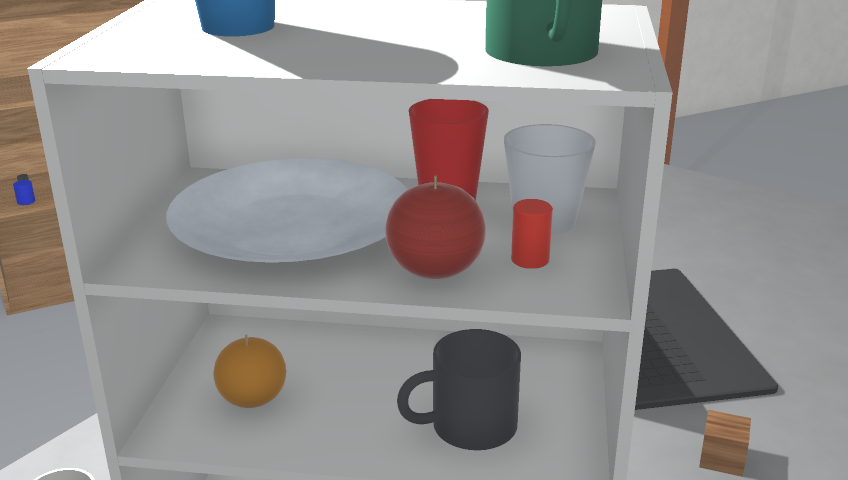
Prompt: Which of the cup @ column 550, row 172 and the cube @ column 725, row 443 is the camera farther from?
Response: cube

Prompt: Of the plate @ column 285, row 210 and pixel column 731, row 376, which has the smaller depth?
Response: plate @ column 285, row 210

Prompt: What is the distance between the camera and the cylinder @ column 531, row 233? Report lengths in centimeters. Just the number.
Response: 76.0

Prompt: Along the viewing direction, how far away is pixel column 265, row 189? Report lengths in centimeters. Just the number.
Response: 90.1

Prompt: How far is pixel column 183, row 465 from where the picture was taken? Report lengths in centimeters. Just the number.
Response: 83.3

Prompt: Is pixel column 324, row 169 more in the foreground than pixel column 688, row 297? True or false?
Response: true

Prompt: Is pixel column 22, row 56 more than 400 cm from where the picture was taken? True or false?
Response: false

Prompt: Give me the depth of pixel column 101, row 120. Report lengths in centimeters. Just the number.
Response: 77.3

